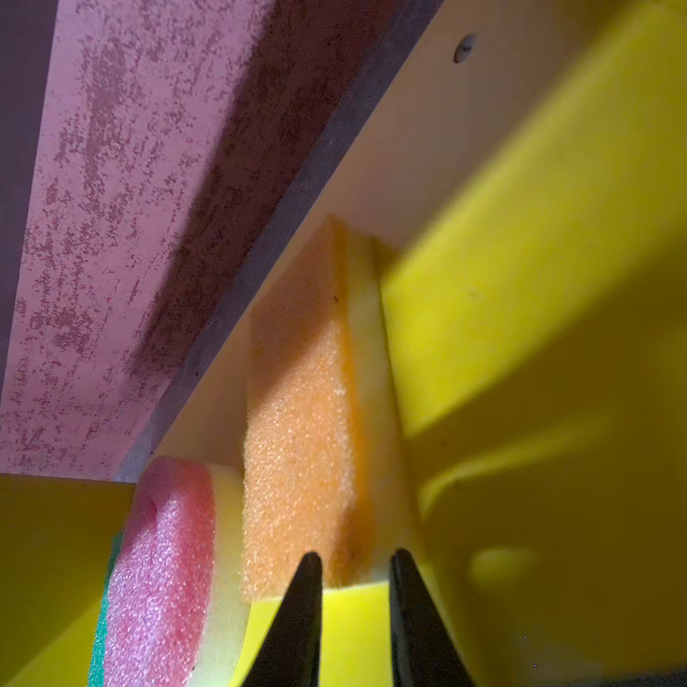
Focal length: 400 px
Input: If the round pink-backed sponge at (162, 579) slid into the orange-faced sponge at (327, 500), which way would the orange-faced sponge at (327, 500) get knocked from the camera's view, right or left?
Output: Right
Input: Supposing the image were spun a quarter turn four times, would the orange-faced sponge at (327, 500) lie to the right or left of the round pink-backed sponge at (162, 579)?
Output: Right
